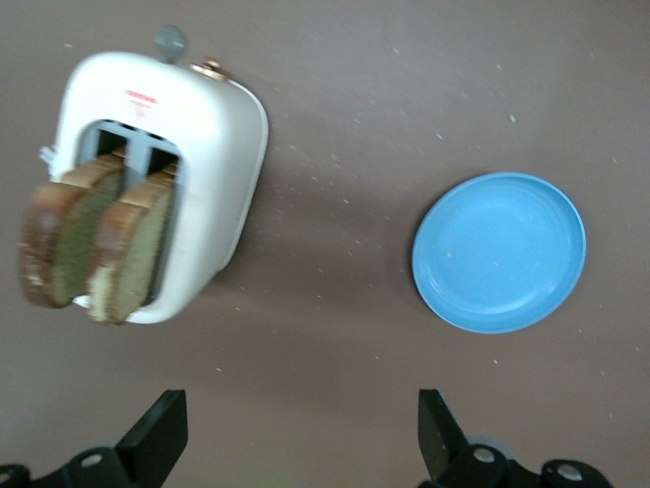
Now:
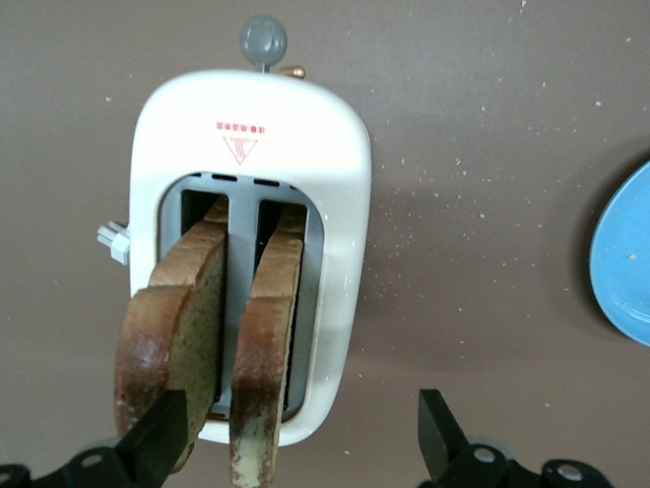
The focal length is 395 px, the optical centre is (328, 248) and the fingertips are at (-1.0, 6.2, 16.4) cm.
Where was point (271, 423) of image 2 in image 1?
[116, 275]
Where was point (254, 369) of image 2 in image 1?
[106, 239]
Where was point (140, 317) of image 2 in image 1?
[42, 196]
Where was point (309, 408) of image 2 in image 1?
[164, 297]
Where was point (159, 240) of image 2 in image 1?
[79, 160]
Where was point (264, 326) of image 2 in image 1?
[119, 217]
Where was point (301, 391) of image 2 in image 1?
[160, 285]
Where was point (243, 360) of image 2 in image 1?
[101, 232]
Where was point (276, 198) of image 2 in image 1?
[162, 148]
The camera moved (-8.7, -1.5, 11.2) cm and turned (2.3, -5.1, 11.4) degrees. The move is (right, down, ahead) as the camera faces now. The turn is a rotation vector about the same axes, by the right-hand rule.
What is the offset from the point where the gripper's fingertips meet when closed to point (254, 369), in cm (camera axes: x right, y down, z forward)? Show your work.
Match in image 1: (106, 239)
Lens distortion: small
Corrected for the turn = (106, 239) rotated by (-2.3, 5.1, -11.4) degrees = (154, 294)
Parallax in x = 154 - 254 = -100 px
Pixels from centre = 154 - 328 = -174 px
Depth = (focal length · move right - pixels from centre · move ahead) / parallax = (395 · (-8.7) - (-174) · 11.2) / (-100) = (-3436.5 - (-1948.8)) / (-100) = -1487.7 / (-100) = 14.9 cm
Right of the camera = (x - centre x) · depth / focal length = (254 - 328) · 14.9 / 395 = -2.8 cm
Down from the camera = (y - centre y) · depth / focal length = (369 - 248) · 14.9 / 395 = 4.6 cm
Offset = (right, down, depth) - fingertips = (-2.8, 4.6, 14.9) - (-1.0, 6.2, 16.4) = (-1.8, -1.6, -1.5) cm
Between the fingers? maybe
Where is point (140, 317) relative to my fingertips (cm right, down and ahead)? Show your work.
Match in image 1: (42, 196)
Lens distortion: small
Corrected for the turn = (42, 196) rotated by (-2.3, 5.1, -11.4) degrees = (90, 265)
Parallax in y = 265 - 317 = -52 px
Pixels from centre = 265 - 248 = 17 px
Depth = (focal length · move down - pixels from centre · move ahead) / parallax = (395 · (-1.5) - 17 · 11.2) / (-52) = (-592.5 - 190.4) / (-52) = -782.9 / (-52) = 15.1 cm
Right of the camera = (x - centre x) · depth / focal length = (140 - 328) · 15.1 / 395 = -7.2 cm
Down from the camera = (y - centre y) · depth / focal length = (317 - 248) · 15.1 / 395 = 2.6 cm
Offset = (right, down, depth) - fingertips = (-7.2, 2.6, 15.1) - (-1.0, 6.2, 16.4) = (-6.2, -3.6, -1.3) cm
Between the fingers? no
